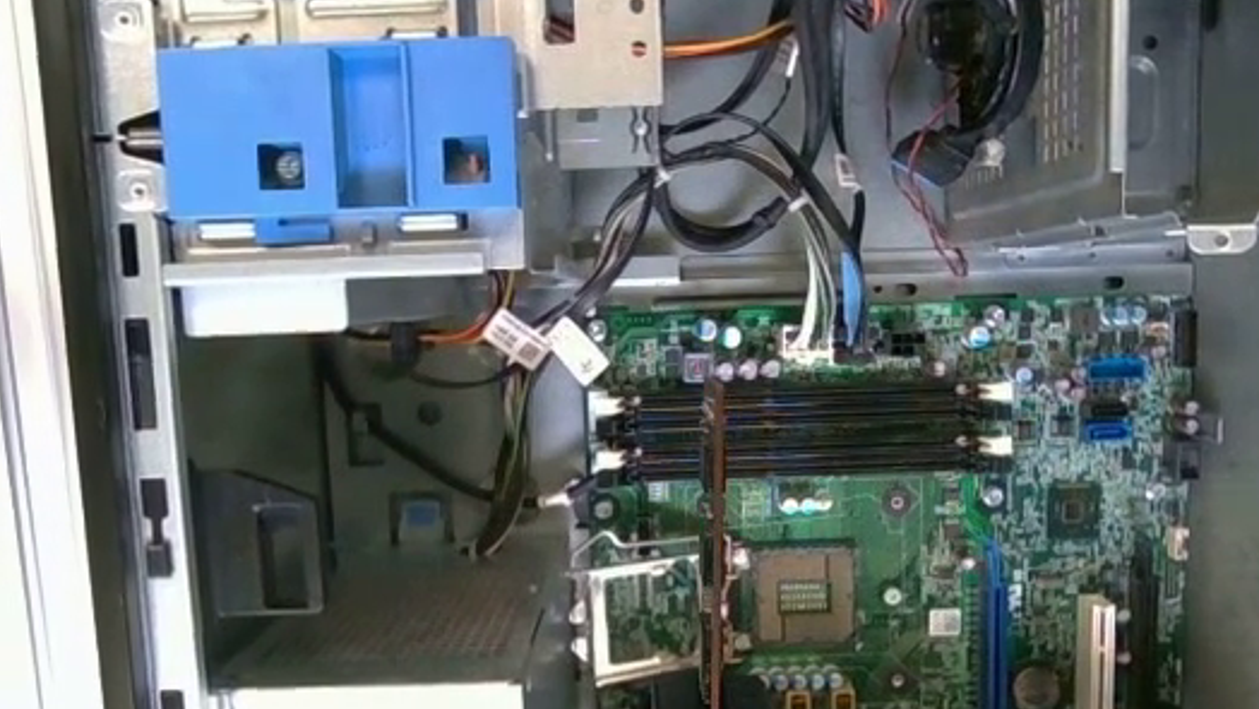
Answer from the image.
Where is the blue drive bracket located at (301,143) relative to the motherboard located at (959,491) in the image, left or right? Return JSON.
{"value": "left"}
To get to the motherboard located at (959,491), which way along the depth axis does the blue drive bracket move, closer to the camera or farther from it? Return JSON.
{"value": "farther"}
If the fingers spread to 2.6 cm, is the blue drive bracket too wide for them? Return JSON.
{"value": true}
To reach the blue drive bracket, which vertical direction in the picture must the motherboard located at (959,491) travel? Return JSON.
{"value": "up"}
